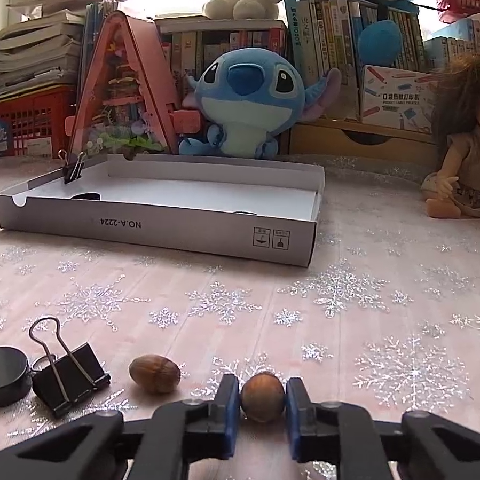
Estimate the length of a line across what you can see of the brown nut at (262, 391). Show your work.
Physical size: about 2.0 cm
Opposite edges: (262, 371), (262, 424)
Size in the image = 424 - 371 = 53 px
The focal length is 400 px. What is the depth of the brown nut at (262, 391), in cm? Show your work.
Depth = focal length * physical size / size in the image = 400 * 2.0 / 53 = 15.1 cm
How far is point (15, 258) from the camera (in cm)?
27.9
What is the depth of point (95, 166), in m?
0.482
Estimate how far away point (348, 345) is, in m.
0.212
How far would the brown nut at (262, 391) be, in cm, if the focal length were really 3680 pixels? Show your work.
Depth = focal length * physical size / size in the image = 3680 * 2.0 / 53 = 138.9 cm
